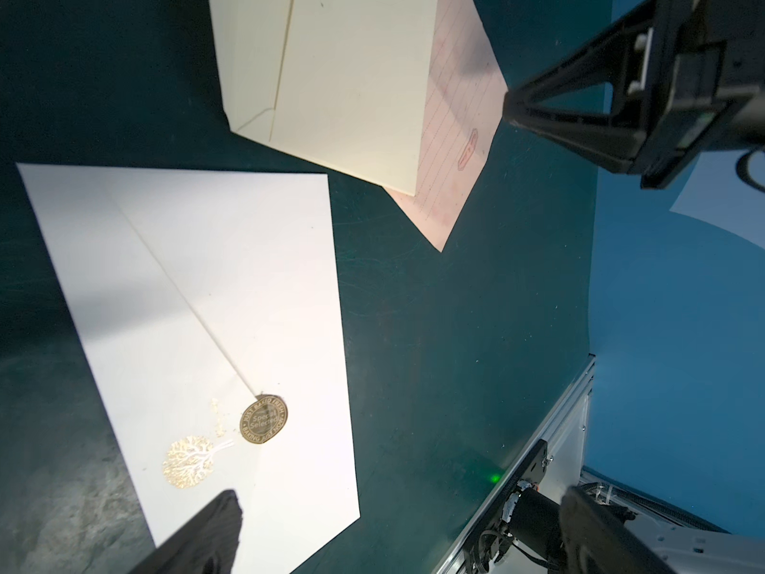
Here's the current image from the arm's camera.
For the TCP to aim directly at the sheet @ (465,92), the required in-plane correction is 4.6 cm right and 11.4 cm up.
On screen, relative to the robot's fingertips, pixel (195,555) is lower.
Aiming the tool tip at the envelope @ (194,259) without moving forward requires 8.6 cm left and 4.5 cm up.
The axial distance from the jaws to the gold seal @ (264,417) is 6.6 cm.
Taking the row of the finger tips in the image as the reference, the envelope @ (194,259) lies above it.
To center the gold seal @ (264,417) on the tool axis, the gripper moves 7.2 cm left and 3.6 cm down.
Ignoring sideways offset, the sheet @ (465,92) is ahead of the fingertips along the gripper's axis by 20.2 cm.
